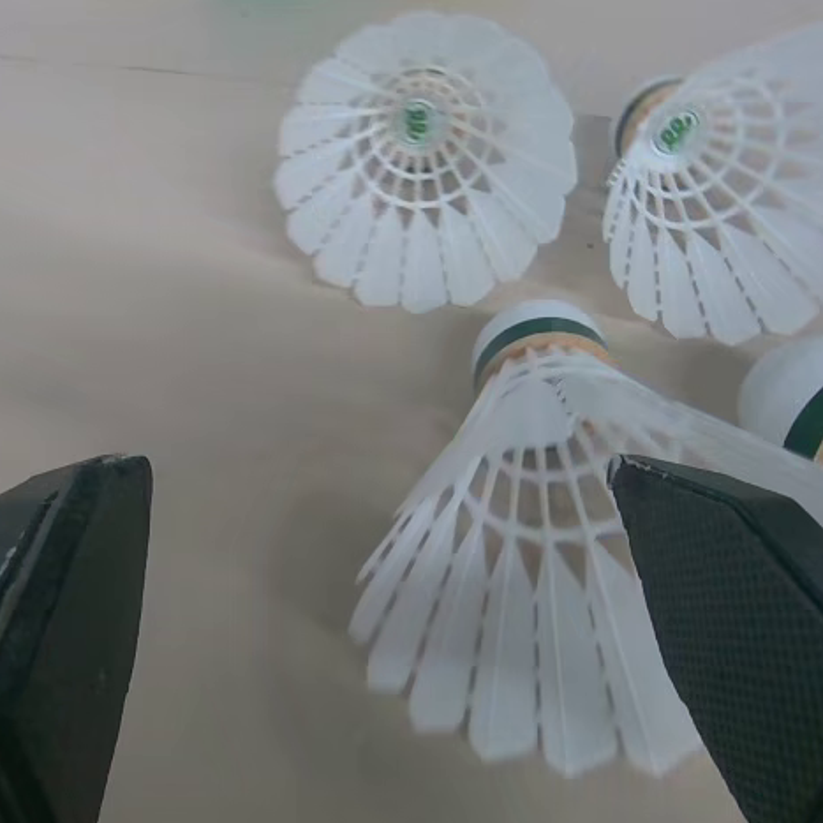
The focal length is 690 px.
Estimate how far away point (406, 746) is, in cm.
10.5
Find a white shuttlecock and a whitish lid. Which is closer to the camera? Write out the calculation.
White shuttlecock: pixel (427, 173), depth ≈ 17.3 cm
Whitish lid: pixel (799, 390), depth ≈ 12.3 cm
Depths: 12.3 < 17.3
Closer: whitish lid
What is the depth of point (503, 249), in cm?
16.9
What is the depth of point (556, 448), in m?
0.126
